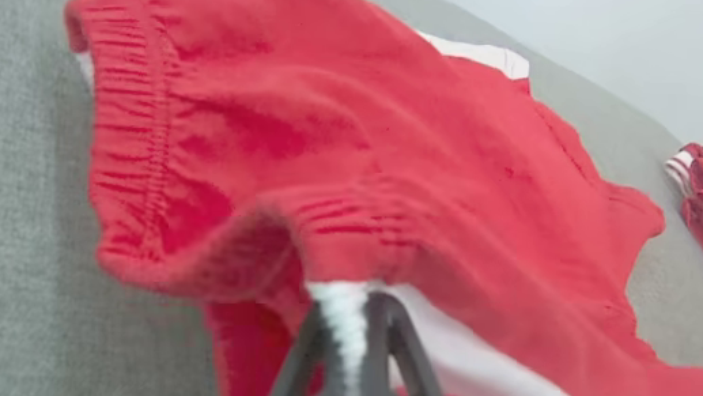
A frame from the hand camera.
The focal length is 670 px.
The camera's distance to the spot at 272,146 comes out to 19.2 centimeters.
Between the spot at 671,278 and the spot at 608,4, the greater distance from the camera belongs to the spot at 608,4.
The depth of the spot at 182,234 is 16.8 centimeters.
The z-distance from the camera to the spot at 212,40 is 20.5 centimeters.
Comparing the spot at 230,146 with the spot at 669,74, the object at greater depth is the spot at 669,74.
